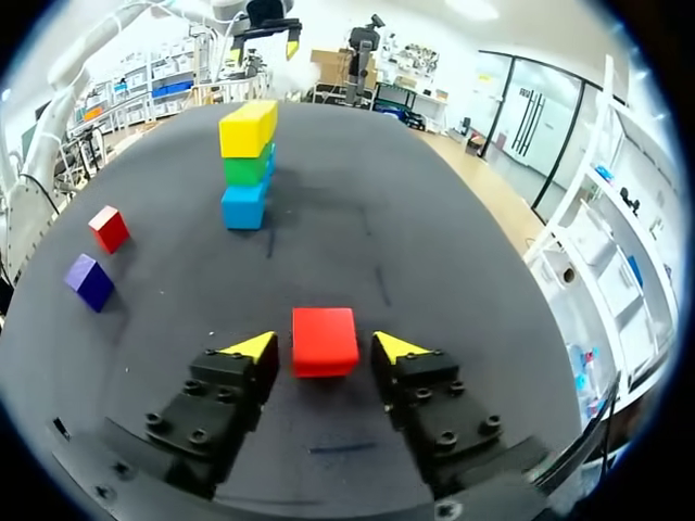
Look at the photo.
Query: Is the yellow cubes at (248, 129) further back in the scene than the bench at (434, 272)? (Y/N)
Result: N
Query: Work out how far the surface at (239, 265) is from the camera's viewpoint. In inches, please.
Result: 6.3 in
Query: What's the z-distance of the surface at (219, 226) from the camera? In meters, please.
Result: 0.184 m
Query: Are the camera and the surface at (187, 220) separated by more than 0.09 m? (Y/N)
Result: Y
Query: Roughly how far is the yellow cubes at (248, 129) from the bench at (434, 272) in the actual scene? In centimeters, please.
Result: 18.7 cm
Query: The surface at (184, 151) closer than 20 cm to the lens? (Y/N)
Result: N
